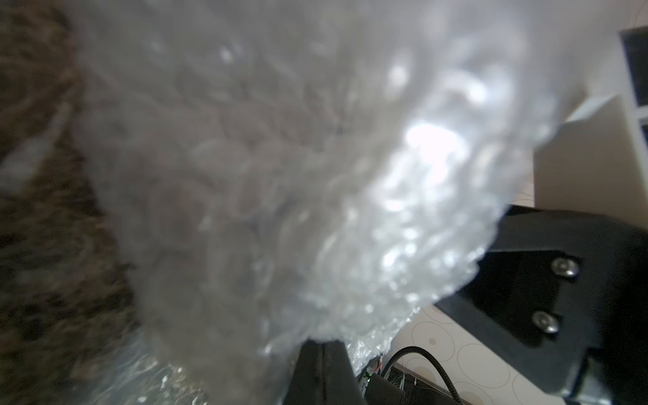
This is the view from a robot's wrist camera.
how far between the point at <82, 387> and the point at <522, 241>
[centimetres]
16.0 cm.
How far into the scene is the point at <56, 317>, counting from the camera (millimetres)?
63 mm.
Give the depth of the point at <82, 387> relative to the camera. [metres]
0.070 m.
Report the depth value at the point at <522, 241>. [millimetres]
90 mm.
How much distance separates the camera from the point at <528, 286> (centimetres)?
9.5 cm.
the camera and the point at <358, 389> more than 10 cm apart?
No.
